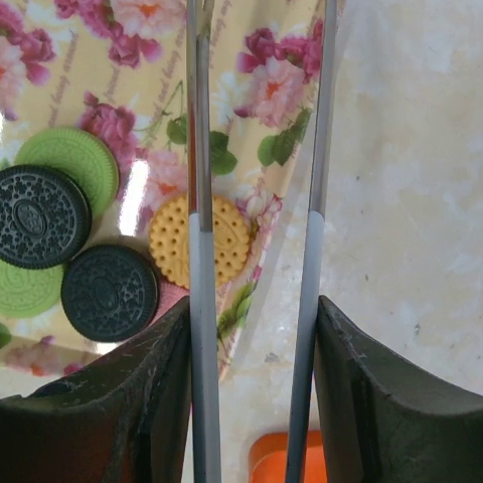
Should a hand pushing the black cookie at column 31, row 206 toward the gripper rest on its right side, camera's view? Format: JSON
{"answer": "no"}
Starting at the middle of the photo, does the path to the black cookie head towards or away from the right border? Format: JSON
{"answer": "away from"}
